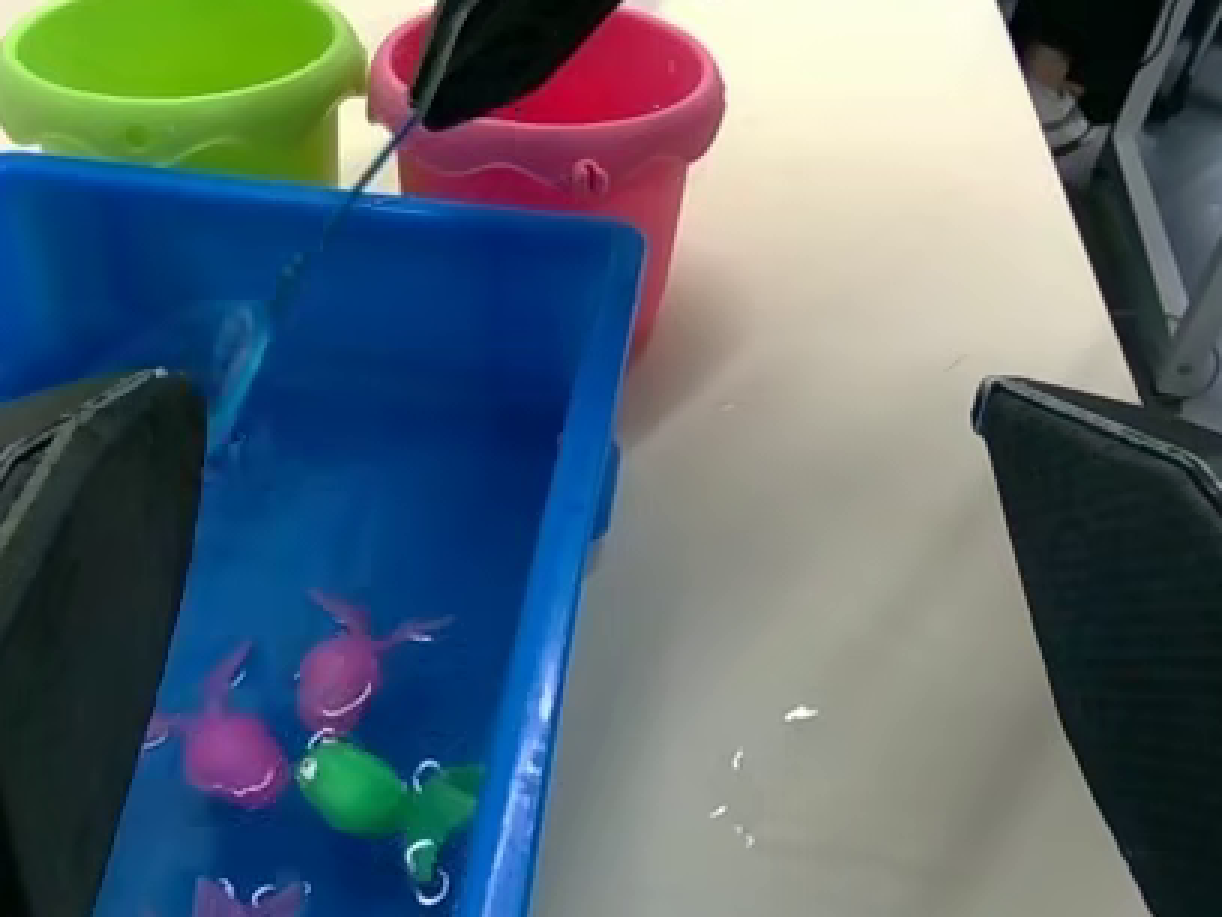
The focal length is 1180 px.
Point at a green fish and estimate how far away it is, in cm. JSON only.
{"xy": [354, 789], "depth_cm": 23.8}
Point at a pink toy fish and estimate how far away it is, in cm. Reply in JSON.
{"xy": [235, 759], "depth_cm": 25.2}
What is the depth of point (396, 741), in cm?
26.1
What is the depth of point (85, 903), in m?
0.072
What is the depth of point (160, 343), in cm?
36.8
